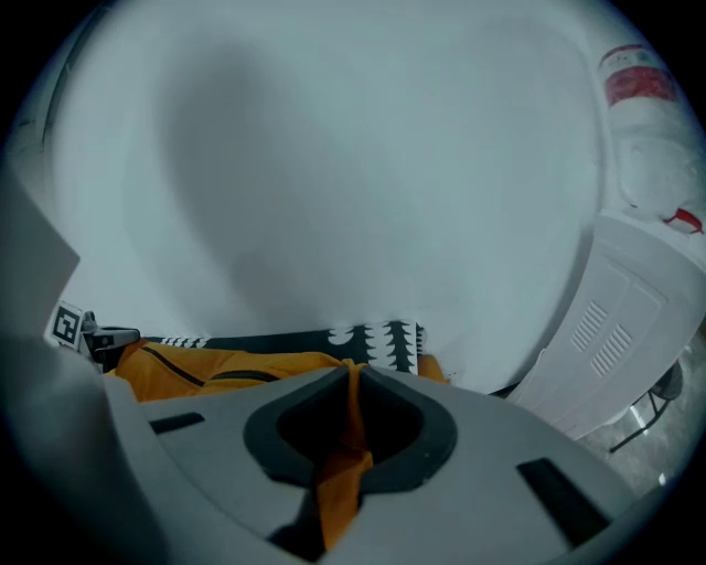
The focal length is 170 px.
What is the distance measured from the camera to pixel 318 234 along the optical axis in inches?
8.60

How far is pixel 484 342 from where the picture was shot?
0.324 m

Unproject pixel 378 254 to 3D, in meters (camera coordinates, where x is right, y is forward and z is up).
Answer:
(0.034, 0.230, 0.042)

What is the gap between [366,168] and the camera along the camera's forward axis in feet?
0.576

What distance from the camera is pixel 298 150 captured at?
0.542 ft

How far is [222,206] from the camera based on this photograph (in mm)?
196

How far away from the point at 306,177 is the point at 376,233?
0.383 ft

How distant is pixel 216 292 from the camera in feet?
0.897

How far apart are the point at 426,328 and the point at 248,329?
36.7cm

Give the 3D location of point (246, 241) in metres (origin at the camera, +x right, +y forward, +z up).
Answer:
(-0.166, 0.224, 0.066)

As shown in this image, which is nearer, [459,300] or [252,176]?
[252,176]

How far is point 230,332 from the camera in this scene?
0.326m

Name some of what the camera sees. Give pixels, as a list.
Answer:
- cushion [221, 369]
- water bottle [639, 110]

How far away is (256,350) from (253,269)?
170 mm

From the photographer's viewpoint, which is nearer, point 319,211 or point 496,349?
point 319,211

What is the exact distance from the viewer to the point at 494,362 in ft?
1.216

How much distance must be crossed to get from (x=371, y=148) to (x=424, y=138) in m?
0.067
